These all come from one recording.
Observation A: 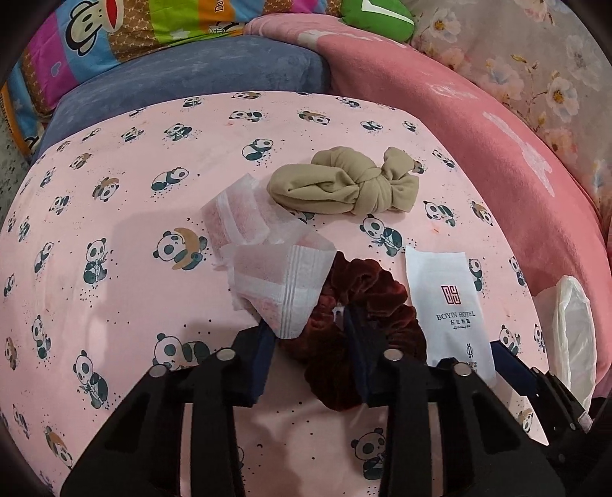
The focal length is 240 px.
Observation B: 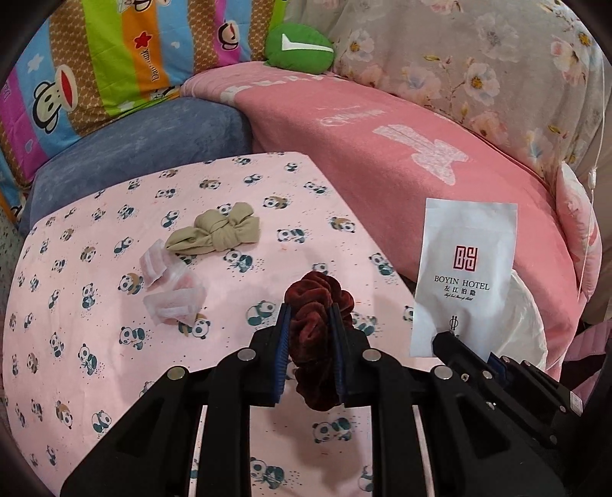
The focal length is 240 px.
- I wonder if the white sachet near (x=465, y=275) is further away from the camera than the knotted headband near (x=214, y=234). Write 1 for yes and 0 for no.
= 0
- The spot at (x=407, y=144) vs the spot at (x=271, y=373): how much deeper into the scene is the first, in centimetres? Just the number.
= 37.5
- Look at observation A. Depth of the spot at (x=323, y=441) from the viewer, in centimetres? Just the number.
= 9.2
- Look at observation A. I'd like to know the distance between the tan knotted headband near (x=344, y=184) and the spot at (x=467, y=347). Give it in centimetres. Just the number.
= 13.0
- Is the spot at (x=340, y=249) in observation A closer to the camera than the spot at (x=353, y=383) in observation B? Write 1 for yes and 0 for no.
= 0
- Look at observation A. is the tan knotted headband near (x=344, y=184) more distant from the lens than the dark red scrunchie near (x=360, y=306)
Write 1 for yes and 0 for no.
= 1
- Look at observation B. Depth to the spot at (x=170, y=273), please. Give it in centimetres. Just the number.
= 22.0
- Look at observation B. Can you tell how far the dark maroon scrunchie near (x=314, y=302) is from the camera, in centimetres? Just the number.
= 11.5
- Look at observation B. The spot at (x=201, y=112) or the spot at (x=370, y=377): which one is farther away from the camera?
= spot at (x=201, y=112)
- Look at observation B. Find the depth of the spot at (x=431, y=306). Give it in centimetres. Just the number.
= 13.3
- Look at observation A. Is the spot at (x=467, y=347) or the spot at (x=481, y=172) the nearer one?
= spot at (x=467, y=347)
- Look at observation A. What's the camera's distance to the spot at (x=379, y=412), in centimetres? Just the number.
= 10.4
